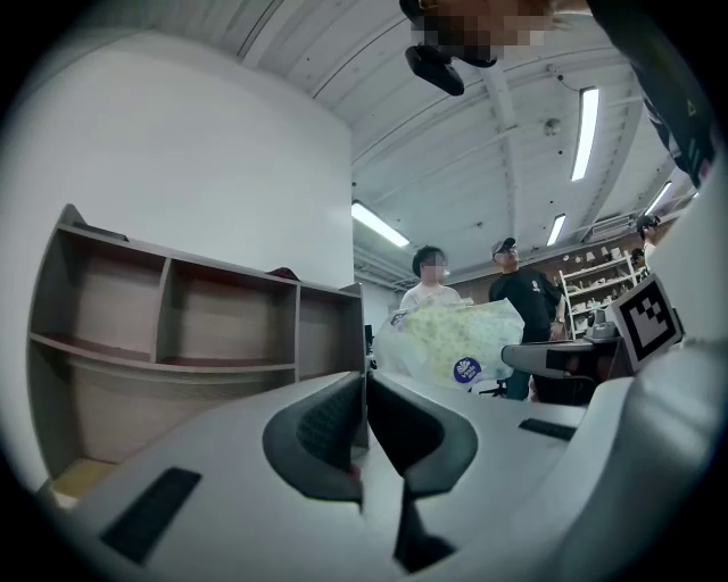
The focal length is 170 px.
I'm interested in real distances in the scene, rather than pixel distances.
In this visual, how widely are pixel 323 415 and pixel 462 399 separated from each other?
0.06 m

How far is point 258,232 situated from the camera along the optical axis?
0.26m

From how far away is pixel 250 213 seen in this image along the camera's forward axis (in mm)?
252

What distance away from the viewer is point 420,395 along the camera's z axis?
7.2cm

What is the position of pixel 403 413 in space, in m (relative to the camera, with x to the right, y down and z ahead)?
(0.018, 0.060, 0.072)

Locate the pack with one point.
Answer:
(462, 334)

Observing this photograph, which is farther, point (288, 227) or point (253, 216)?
point (288, 227)

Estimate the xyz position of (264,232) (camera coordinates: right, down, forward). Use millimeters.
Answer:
(-176, -100, 268)

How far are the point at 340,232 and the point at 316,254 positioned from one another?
106 mm

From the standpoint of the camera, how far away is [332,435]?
0.236 feet

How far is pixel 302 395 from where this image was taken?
0.07m

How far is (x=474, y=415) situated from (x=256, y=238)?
335 millimetres

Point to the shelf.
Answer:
(171, 329)

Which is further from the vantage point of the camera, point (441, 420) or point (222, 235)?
point (222, 235)

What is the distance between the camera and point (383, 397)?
86 millimetres

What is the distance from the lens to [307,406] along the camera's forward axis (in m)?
0.06

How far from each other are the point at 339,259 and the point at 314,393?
1.161 feet

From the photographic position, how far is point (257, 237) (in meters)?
0.26

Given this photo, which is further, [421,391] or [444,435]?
[421,391]
